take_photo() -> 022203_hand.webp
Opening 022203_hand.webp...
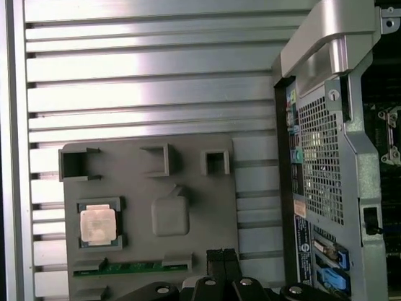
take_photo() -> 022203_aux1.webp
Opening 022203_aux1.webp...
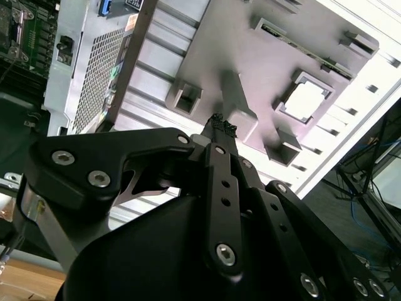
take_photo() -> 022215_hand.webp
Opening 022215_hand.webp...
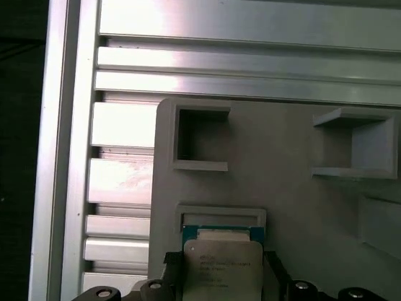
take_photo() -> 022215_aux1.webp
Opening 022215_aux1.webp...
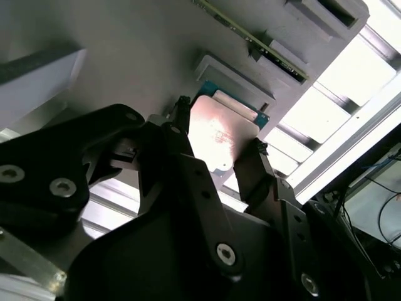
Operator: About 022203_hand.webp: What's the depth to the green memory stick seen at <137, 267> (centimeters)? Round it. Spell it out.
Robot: thirty-five centimetres
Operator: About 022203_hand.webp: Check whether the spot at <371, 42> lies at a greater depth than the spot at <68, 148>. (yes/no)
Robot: no
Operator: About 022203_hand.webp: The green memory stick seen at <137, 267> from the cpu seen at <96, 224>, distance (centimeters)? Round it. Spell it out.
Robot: seven centimetres
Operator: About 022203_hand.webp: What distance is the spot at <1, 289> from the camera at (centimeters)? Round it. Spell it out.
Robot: one hundred nineteen centimetres
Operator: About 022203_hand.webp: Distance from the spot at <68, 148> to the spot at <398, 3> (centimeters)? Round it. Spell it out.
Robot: thirty-seven centimetres
